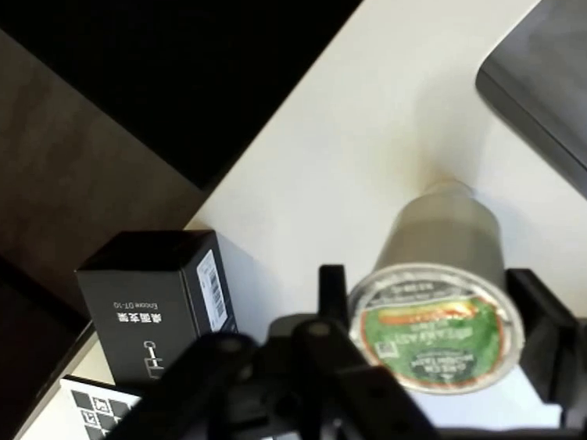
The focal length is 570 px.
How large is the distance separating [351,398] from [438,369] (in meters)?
0.071

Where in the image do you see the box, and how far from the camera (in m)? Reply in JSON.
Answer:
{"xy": [151, 295], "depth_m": 0.422}

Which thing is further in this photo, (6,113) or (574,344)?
(6,113)

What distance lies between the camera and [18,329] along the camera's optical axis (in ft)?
5.196

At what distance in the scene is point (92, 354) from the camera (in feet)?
1.837

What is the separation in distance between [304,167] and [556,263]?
196 millimetres

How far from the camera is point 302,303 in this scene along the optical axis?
477mm

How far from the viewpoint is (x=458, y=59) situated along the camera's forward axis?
361 mm

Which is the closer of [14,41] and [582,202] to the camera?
[582,202]

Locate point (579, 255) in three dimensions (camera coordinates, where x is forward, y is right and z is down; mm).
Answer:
(399, 204, 26)

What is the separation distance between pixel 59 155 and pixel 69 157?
0.027m

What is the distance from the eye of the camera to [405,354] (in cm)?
15.7

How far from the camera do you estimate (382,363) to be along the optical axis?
16.0 cm

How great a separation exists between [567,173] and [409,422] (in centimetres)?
33.9

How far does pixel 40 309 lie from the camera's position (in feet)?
5.505

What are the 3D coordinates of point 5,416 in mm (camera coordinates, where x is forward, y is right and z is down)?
(1389, -687, 471)

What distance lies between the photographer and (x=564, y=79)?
35.2 centimetres

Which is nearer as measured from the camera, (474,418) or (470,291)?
(470,291)
